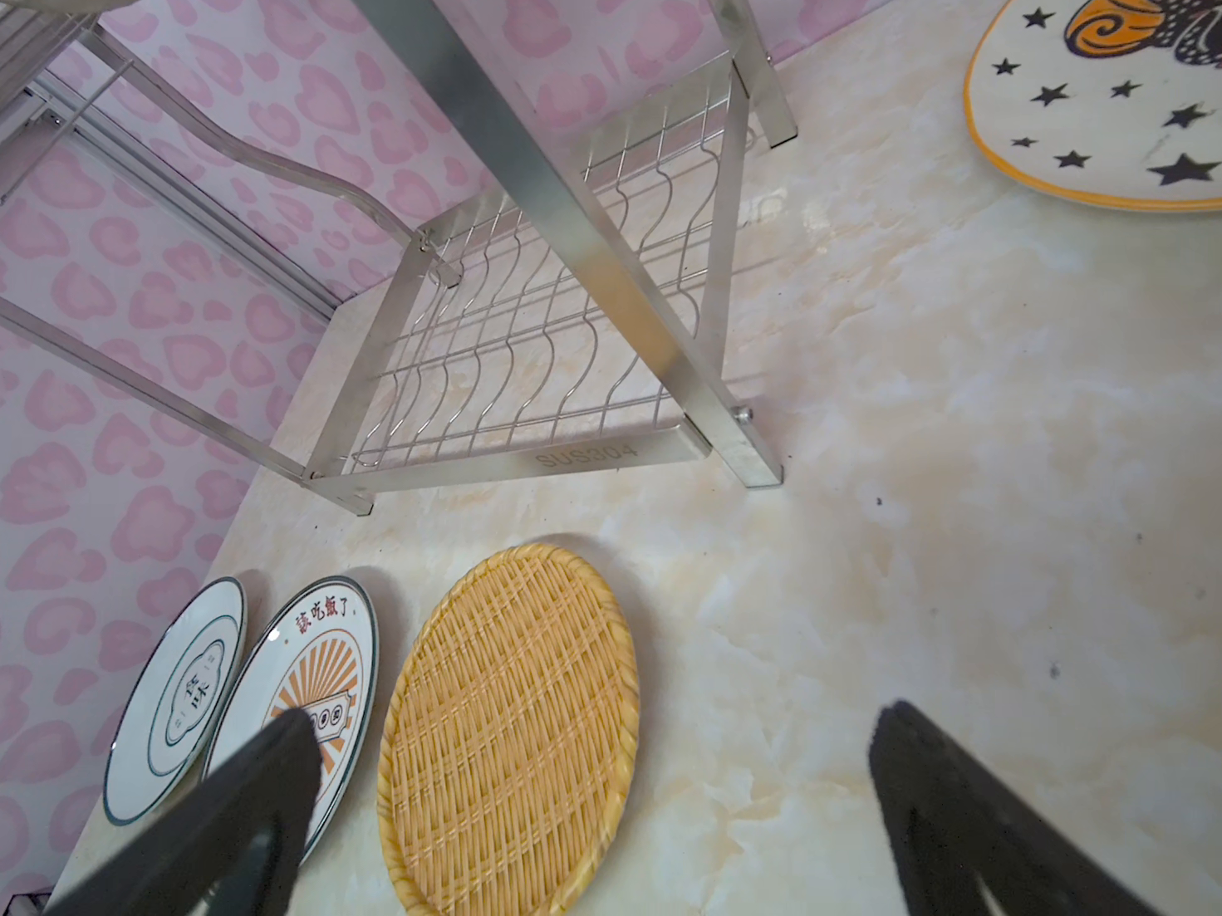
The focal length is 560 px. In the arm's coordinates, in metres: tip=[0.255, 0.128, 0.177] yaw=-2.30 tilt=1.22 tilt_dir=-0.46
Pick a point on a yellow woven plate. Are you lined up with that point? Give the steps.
Yellow woven plate: pixel (516, 699)
Where the gripper would land if it went straight down: (868, 822)
Error right in the image: about -0.168 m
Error up in the image: about 0.059 m
Image right, in the arm's axes = (cos(yaw), sin(yaw)) = (cos(-2.30), sin(-2.30)) = (-0.666, -0.746)
Image up, in the arm's axes = (-sin(yaw), cos(yaw)) = (0.746, -0.666)
Move = error right * image right + error up * image up = -0.168 * (-0.666, -0.746) + 0.059 * (0.746, -0.666) = (0.156, 0.086) m
Target = tip + move = (0.255, 0.128) + (0.156, 0.086) = (0.411, 0.214) m
Distance to move = sqrt(0.156^2 + 0.086^2) = 0.178 m
Lined up (within 0.02 m)? 0.178 >= 0.02, so no
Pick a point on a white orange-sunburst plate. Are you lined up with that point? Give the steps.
White orange-sunburst plate: pixel (311, 661)
Where the gripper would land if it went straight down: (868, 822)
Error right in the image: about -0.394 m
Error up in the image: about 0.115 m
Image right, in the arm's axes = (cos(yaw), sin(yaw)) = (cos(-2.30), sin(-2.30)) = (-0.666, -0.746)
Image up, in the arm's axes = (-sin(yaw), cos(yaw)) = (0.746, -0.666)
Move = error right * image right + error up * image up = -0.394 * (-0.666, -0.746) + 0.115 * (0.746, -0.666) = (0.348, 0.217) m
Target = tip + move = (0.255, 0.128) + (0.348, 0.217) = (0.603, 0.345) m
Distance to move = sqrt(0.348^2 + 0.217^2) = 0.410 m
Lined up (within 0.02 m)? 0.410 >= 0.02, so no
